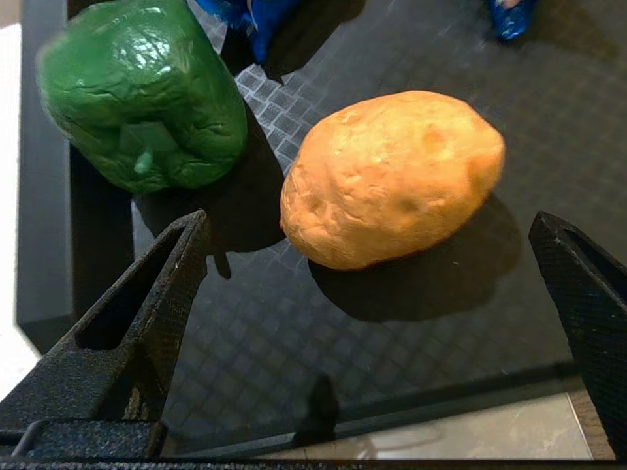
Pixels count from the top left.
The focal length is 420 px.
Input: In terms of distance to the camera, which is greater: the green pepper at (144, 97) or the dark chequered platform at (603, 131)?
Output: the dark chequered platform
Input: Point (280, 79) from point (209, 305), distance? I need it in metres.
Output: ~0.125 metres
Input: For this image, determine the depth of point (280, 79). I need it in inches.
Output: ~9.0 inches
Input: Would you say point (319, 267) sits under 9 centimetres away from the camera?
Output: no
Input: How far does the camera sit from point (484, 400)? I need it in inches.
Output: ~6.9 inches
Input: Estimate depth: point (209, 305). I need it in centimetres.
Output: ~20.0 centimetres
